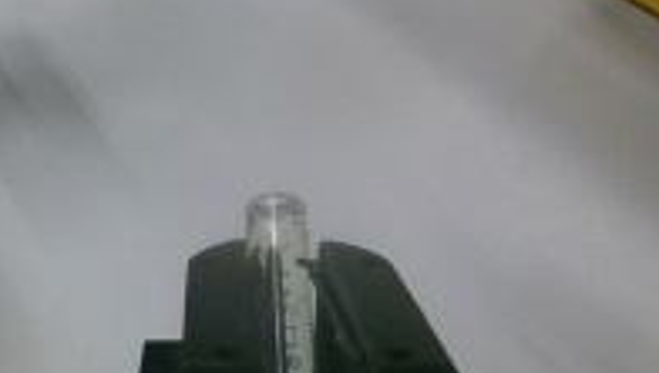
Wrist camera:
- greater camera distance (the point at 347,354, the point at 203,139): the point at 203,139
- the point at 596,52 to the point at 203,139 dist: 5.7 inches
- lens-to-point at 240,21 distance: 13.1 inches
